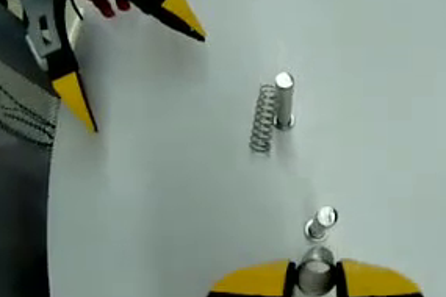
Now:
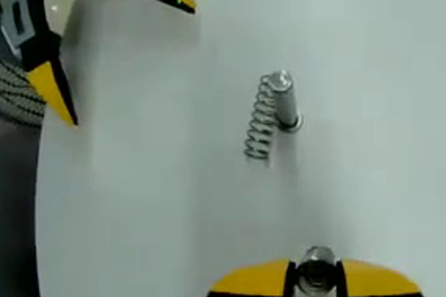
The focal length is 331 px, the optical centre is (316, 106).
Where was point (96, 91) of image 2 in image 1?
[110, 105]
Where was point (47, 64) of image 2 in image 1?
[73, 75]
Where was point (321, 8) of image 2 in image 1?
[305, 37]
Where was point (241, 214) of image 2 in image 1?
[250, 202]
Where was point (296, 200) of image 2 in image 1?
[295, 188]
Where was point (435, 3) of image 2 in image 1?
[397, 31]
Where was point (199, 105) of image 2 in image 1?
[208, 115]
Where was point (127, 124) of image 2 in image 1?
[142, 132]
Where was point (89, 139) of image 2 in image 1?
[105, 147]
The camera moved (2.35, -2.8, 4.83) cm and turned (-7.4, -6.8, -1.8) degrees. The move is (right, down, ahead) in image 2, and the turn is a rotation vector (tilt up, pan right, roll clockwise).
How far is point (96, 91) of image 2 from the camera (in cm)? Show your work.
Match in image 1: (110, 105)
Lens distortion: too large to triangulate
Depth by eye ≈ 21.9 cm
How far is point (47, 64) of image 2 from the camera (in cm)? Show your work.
Match in image 1: (73, 75)
Lens distortion: too large to triangulate
Depth by eye ≈ 17.3 cm
